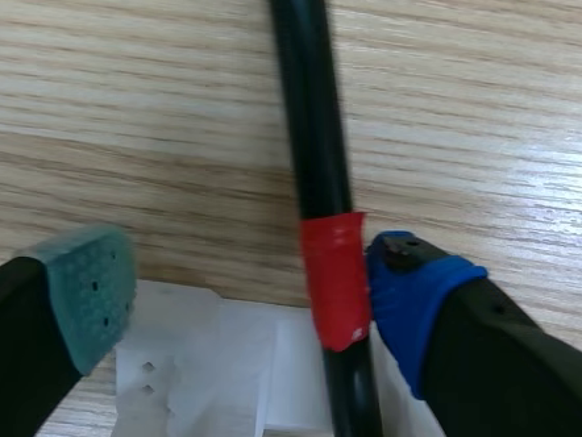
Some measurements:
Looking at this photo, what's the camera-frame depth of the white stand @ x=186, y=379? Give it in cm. 13.6
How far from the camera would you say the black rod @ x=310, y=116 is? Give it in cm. 11.3
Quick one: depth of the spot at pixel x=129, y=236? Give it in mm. 141
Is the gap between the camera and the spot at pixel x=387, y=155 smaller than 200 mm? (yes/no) Yes
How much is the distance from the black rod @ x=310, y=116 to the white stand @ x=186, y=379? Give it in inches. 3.0
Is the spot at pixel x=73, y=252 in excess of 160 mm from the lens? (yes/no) No
